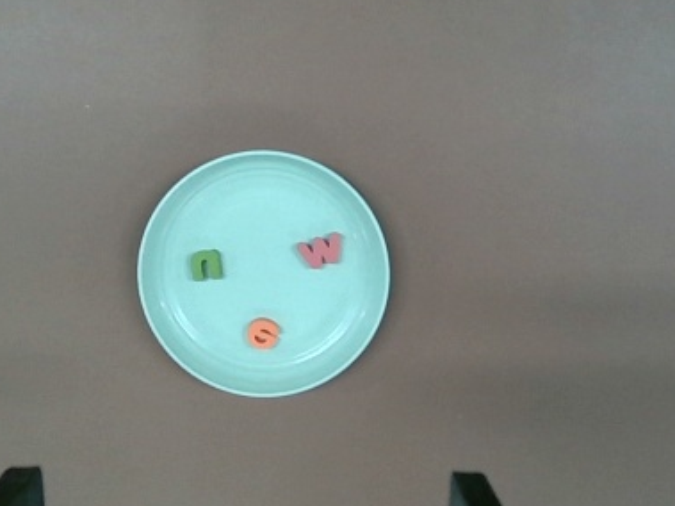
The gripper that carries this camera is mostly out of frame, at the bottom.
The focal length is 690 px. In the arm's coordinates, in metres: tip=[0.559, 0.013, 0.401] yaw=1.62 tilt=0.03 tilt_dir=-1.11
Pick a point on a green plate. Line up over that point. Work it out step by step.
Green plate: at (260, 189)
Going straight down, the gripper lands at: (293, 247)
Offset right in the image ≈ -0.026 m
Offset up in the image ≈ 0.046 m
Image right, in the arm's axes = (cos(yaw), sin(yaw)) = (cos(1.62), sin(1.62)) = (-0.049, 0.999)
Image up, in the arm's axes = (-sin(yaw), cos(yaw)) = (-0.999, -0.049)
Move = offset right · image right + offset up · image up = -0.026 · (-0.049, 0.999) + 0.046 · (-0.999, -0.049) = (-0.045, -0.028) m
Target = tip + move = (0.559, 0.013) + (-0.045, -0.028) = (0.514, -0.015) m
Distance to move = √((-0.045)² + (-0.028)²) = 0.053 m
Lined up before moving (within 0.02 m)? 0.053 ≥ 0.02, so no
